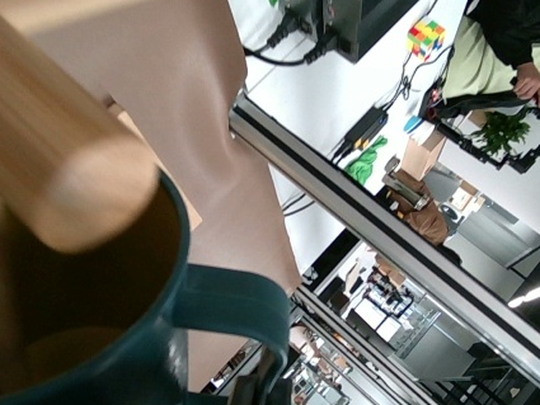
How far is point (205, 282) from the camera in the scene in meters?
0.119

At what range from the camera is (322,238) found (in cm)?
165.6

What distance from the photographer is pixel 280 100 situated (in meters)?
0.806

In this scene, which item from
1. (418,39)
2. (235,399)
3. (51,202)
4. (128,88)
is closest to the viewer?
(51,202)

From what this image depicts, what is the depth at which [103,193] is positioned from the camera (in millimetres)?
86

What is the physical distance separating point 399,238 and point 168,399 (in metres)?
0.491

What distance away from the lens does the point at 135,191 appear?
3.65 inches

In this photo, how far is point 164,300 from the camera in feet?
0.344

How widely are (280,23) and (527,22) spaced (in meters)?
1.391

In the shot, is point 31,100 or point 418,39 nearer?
point 31,100

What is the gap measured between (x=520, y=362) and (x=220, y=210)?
53.4 centimetres

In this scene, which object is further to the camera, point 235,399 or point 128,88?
point 128,88

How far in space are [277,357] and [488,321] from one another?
19.20 inches

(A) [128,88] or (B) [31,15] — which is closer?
(B) [31,15]

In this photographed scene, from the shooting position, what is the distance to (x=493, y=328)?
0.528 meters

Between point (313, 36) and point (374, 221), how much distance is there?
0.802 ft

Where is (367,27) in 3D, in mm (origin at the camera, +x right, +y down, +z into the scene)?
(114, -202, 578)

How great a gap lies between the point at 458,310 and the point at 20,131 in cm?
54.9

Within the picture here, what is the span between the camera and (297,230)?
135.2 cm

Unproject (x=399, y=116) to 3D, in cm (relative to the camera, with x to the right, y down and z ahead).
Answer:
(36.7, -24.3, 139.3)

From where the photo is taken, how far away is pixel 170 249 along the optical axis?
137 millimetres

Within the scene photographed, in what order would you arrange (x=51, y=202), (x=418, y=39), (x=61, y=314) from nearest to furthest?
(x=51, y=202) < (x=61, y=314) < (x=418, y=39)

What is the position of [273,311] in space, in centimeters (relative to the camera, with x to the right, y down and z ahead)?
(0.1, 2.7, 11.9)
